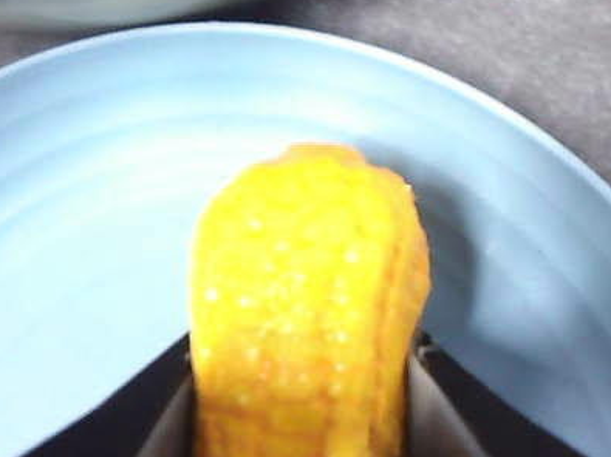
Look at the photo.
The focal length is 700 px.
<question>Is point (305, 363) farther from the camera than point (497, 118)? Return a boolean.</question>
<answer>False</answer>
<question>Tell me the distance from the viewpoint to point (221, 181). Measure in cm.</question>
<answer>15 cm, roughly.</answer>
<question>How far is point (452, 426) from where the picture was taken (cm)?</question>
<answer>I'd estimate 10 cm.</answer>
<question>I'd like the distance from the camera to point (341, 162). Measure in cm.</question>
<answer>Approximately 12 cm.</answer>
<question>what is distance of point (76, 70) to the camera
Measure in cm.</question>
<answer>The camera is 14 cm from point (76, 70).</answer>
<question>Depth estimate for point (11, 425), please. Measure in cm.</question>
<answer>14 cm, roughly.</answer>
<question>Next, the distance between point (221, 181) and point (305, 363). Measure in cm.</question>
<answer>About 6 cm.</answer>
